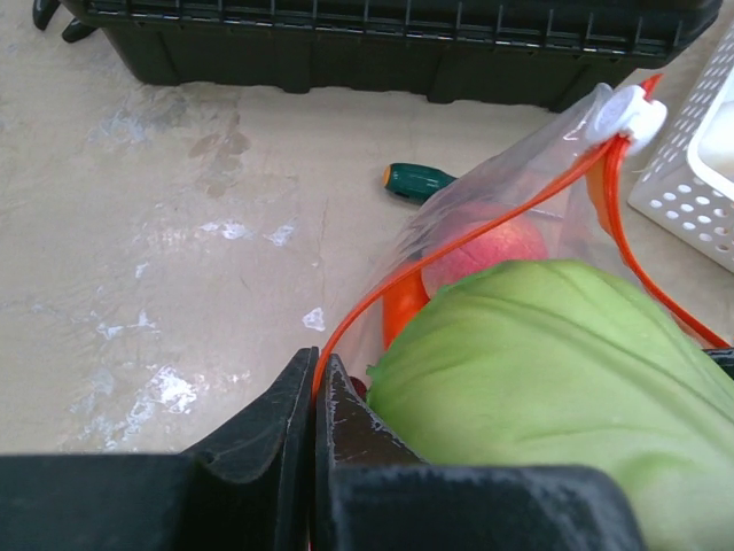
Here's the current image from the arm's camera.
### From this vantage point, how far off is the surface at <302, 193>? Give it in m.
Roughly 0.384 m from the viewpoint.

### From this vantage point, how far off is the surface at <14, 396>? Give it in m.
Roughly 0.327 m from the viewpoint.

### From this vantage point, how far off is the surface at <305, 257>? Give it in m.
Roughly 0.372 m from the viewpoint.

### From this vantage point, how far off is the surface at <468, 155>? Give it in m.
Roughly 0.406 m from the viewpoint.

